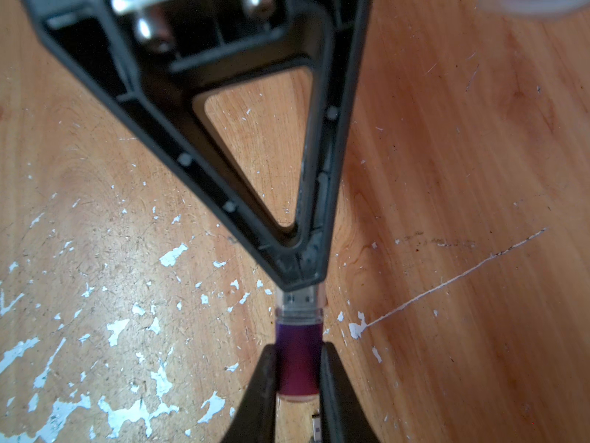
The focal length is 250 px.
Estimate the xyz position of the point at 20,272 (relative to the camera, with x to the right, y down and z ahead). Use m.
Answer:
(-0.191, 0.033, 0.177)

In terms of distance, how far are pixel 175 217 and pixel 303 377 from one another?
14.7 cm

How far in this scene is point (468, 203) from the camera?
0.204 meters

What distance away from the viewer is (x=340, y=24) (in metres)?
0.054

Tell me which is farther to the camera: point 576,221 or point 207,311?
point 576,221

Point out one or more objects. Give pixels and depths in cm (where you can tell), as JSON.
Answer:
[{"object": "purple usb drive", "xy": [299, 368], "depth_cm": 9.1}, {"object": "clear cover", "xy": [299, 303]}]

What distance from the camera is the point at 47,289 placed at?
17.6 centimetres

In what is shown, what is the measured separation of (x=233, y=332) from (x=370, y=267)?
10.9 centimetres

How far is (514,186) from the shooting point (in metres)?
0.210

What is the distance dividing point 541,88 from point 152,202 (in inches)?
14.38

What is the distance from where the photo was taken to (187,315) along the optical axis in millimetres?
177

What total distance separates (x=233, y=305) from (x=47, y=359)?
4.81 inches

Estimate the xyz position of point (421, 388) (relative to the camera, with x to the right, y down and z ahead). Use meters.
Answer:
(0.089, 0.110, 0.174)

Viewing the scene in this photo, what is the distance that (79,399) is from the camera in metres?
0.164

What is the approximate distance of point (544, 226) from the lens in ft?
0.668

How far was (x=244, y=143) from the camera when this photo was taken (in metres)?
0.204

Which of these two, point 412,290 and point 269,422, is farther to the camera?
point 412,290
